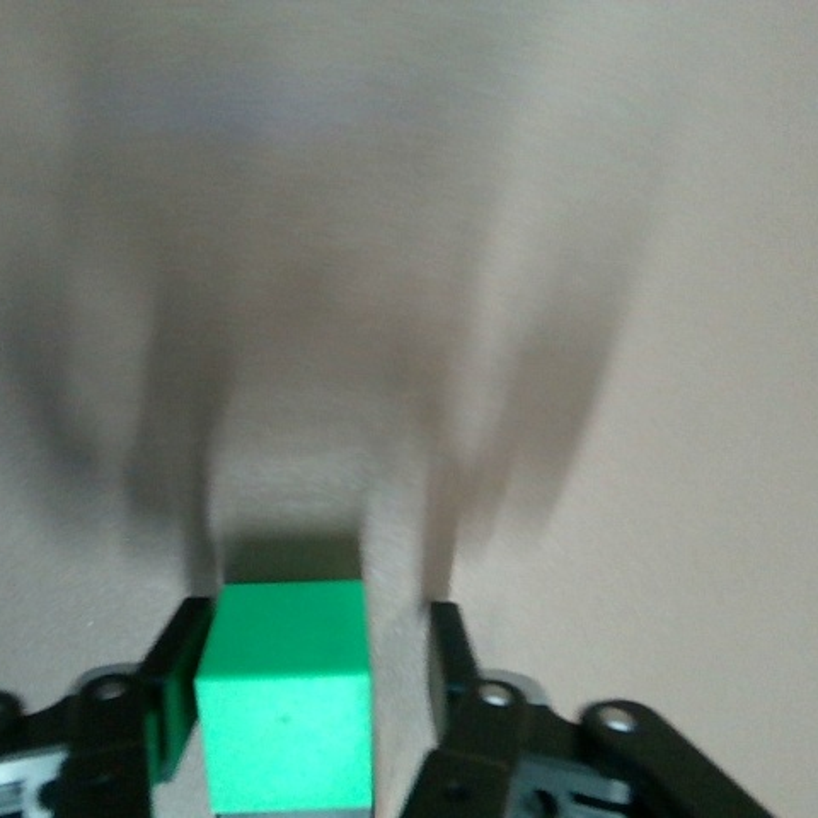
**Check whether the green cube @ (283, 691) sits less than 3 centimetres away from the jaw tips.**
no

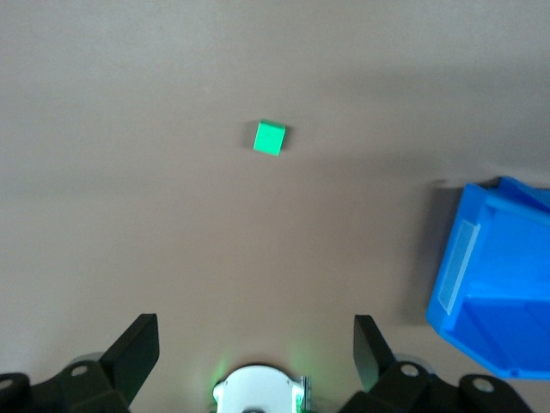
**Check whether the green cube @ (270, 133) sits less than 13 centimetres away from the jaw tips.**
no

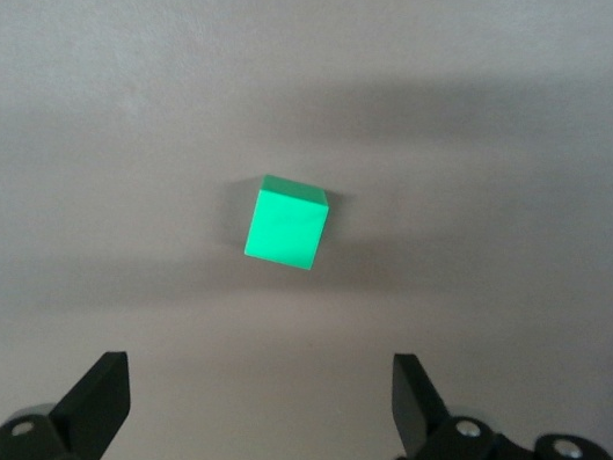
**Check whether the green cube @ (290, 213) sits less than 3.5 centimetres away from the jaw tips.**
no

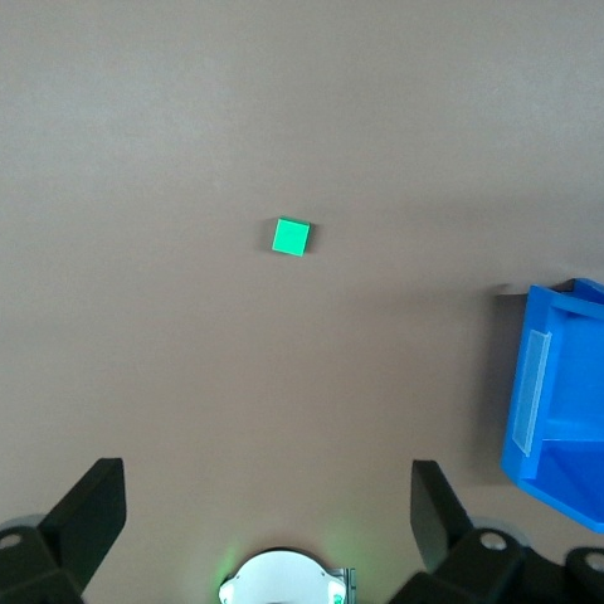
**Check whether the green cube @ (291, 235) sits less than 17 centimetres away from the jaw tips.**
no

